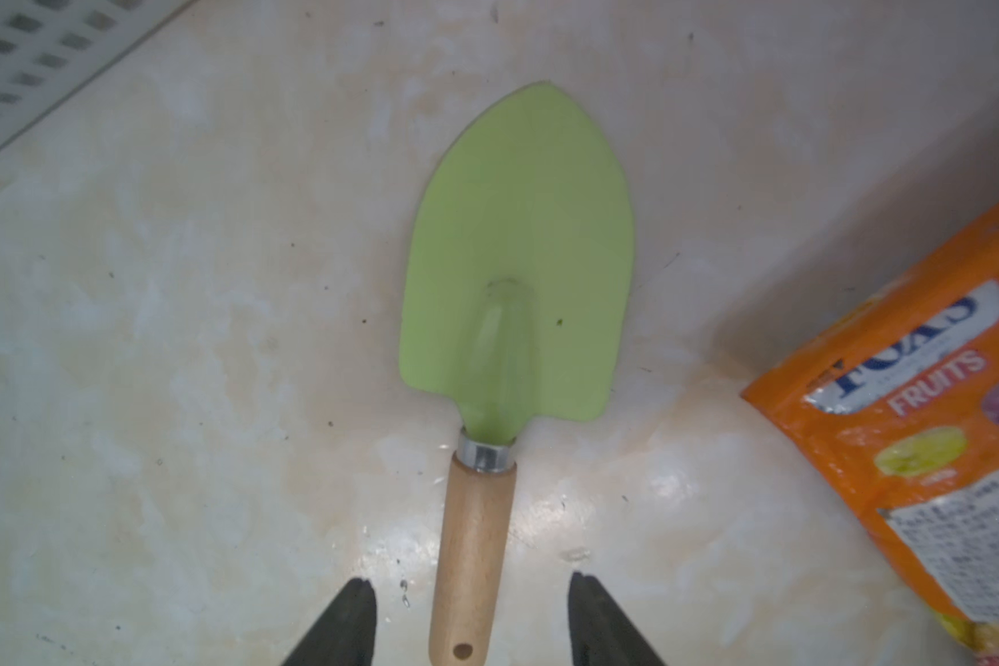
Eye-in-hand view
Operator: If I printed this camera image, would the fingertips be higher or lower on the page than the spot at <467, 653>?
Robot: The fingertips are higher in the camera image.
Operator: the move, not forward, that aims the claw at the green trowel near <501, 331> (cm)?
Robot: Adjust 0.8 cm to the right and 4.0 cm up.
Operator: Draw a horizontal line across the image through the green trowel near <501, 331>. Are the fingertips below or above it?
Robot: In the image, the fingertips are below the green trowel near <501, 331>.
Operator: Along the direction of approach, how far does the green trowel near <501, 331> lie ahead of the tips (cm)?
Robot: Approx. 5.4 cm.
